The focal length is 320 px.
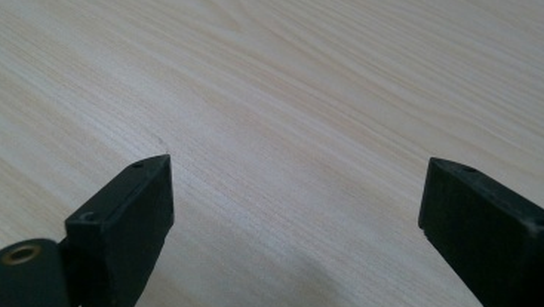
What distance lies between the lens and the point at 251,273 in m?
0.12

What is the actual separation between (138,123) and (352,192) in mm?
103

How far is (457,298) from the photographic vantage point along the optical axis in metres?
0.14

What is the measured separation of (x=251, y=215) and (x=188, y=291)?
0.04m

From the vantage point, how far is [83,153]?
131 millimetres

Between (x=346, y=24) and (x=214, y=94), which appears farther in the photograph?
(x=346, y=24)

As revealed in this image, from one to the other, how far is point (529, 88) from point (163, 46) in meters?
0.25

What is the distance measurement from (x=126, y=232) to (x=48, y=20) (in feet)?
0.51

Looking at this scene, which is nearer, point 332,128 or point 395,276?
point 395,276

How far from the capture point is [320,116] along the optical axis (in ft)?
0.56

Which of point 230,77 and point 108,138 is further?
point 230,77

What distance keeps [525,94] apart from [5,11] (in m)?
0.32

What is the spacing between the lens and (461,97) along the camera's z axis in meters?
0.21

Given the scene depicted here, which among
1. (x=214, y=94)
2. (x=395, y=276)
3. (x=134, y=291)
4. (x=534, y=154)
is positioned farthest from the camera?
(x=534, y=154)

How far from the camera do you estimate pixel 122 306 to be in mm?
66

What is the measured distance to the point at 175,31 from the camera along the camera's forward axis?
0.18 metres

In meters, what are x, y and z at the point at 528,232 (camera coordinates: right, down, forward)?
(0.048, 0.015, 0.062)

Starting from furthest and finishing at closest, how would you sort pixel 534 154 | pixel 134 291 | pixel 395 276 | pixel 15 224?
pixel 534 154 > pixel 395 276 > pixel 15 224 > pixel 134 291

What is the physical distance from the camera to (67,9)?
0.556 ft

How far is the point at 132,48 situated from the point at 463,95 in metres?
0.20

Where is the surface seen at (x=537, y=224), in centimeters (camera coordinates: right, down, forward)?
(5.0, 1.4, 6.2)

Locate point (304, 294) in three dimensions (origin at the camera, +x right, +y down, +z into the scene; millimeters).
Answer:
(12, 53, 123)

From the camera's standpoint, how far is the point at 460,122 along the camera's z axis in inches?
7.62
